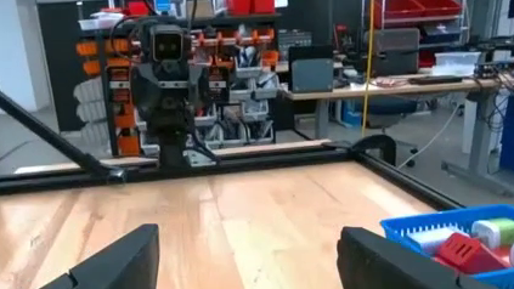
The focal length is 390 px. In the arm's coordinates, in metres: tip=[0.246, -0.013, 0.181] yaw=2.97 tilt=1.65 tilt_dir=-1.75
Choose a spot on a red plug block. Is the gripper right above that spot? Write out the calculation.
Red plug block: pixel (462, 253)
Where the gripper would land: below the picture
Error right in the picture ≈ 0.205 m
Error up in the picture ≈ 0.212 m
Picture right, in the arm's axes = (cos(yaw), sin(yaw)) = (cos(2.97), sin(2.97)) = (-0.985, 0.171)
Picture up, in the arm's axes = (-sin(yaw), cos(yaw)) = (-0.171, -0.985)
Move = error right × picture right + error up × picture up = 0.205 × (-0.985, 0.171) + 0.212 × (-0.171, -0.985) = (-0.238, -0.174) m
Goal = tip + move = (0.246, -0.013) + (-0.238, -0.174) = (0.008, -0.187) m
Length of the move = √((-0.238)² + (-0.174)²) = 0.295 m
Lined up (within 0.02 m)? 0.295 ≥ 0.02, so no
